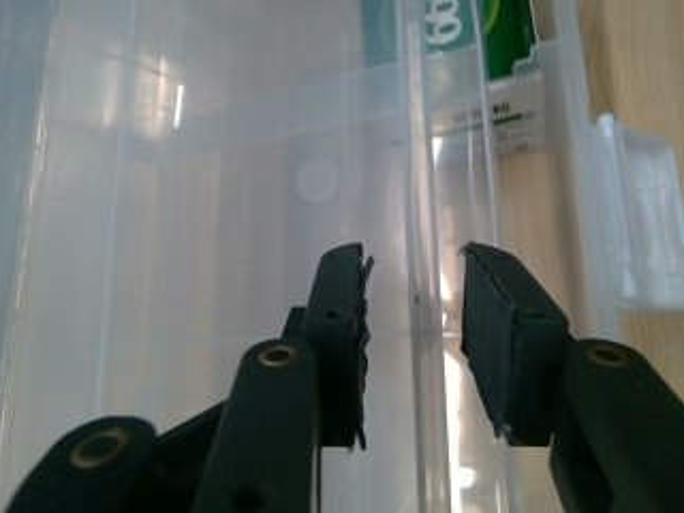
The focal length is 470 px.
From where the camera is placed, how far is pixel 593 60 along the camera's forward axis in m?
0.247

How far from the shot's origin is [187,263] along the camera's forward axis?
0.925 feet

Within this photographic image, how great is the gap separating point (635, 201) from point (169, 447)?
18.0 cm

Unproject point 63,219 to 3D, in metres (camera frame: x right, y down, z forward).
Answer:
(-0.169, -0.023, 0.290)

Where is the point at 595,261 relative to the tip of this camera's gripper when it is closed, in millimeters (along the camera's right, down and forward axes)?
(67, -6, 34)

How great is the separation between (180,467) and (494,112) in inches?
7.79

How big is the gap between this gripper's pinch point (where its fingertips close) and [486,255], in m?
0.022

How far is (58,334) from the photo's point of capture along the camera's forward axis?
281mm

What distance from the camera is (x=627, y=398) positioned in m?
0.059

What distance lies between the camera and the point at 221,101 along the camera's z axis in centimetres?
28.1

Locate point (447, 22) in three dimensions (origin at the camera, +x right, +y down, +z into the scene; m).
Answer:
(0.047, -0.104, 0.203)

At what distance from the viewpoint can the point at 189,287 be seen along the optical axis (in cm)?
27.8

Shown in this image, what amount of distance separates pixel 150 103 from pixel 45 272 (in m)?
0.120

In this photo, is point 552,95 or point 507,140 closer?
point 552,95

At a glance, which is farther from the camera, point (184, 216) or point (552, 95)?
point (184, 216)

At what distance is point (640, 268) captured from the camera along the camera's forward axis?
0.143 m

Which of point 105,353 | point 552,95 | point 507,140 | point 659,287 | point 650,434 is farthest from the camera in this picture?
point 105,353

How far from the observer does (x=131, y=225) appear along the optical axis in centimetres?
28.7

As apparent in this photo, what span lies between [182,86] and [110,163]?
0.211 ft

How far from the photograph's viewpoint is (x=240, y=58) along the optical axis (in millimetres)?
280

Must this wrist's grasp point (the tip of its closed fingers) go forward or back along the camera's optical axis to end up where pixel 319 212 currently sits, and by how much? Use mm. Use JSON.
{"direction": "forward", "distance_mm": 136}

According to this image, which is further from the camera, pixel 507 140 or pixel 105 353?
pixel 105 353

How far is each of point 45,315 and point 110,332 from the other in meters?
0.042

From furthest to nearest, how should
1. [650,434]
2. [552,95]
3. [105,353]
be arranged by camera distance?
1. [105,353]
2. [552,95]
3. [650,434]

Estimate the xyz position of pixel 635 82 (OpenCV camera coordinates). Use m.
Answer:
(0.155, -0.092, 0.235)

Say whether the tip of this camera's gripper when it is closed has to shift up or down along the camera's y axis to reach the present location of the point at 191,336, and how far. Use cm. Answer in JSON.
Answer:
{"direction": "down", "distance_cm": 3.9}

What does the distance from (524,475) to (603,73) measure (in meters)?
0.217
